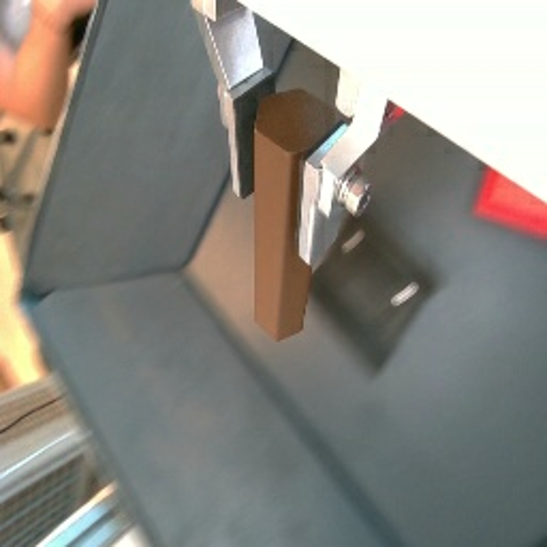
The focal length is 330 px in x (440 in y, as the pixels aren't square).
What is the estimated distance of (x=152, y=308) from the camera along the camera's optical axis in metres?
0.505

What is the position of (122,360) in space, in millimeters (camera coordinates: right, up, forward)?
(-205, -92, 472)

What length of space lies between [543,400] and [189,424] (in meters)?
0.406

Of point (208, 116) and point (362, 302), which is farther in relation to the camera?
point (208, 116)

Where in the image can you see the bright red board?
(516, 204)

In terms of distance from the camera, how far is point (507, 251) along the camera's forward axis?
0.346 meters

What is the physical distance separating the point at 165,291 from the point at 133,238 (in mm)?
77

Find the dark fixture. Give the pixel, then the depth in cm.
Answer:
(381, 300), 39.9 cm

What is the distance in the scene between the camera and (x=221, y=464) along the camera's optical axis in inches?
16.86

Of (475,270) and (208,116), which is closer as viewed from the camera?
(475,270)

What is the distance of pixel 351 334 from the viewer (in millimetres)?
395

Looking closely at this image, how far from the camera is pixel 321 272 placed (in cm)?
42.7

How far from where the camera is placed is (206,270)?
1.702 feet

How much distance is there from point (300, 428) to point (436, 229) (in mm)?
257

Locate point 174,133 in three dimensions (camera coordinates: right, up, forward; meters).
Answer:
(-0.126, 0.142, 0.451)

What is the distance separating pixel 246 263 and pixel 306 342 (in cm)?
12.1

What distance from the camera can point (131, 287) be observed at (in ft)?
1.697

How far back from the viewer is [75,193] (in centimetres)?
46.0

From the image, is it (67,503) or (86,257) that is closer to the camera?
(86,257)
